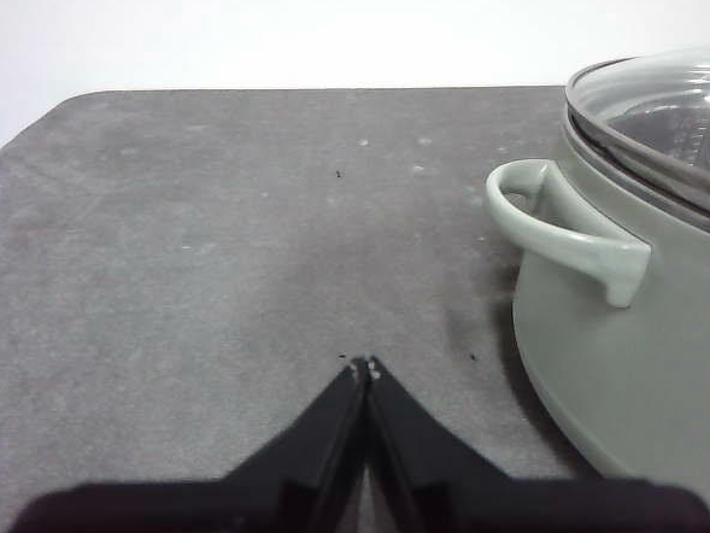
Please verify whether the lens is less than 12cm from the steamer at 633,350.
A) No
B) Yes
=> A) No
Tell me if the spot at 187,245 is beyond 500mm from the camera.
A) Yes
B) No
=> B) No
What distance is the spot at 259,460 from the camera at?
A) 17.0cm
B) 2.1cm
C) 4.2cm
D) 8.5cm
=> D) 8.5cm
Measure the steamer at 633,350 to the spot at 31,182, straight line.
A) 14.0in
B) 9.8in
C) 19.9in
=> C) 19.9in
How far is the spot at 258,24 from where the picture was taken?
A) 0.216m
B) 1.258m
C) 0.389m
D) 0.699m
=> D) 0.699m
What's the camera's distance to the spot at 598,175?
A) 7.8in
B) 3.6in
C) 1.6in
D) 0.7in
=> A) 7.8in
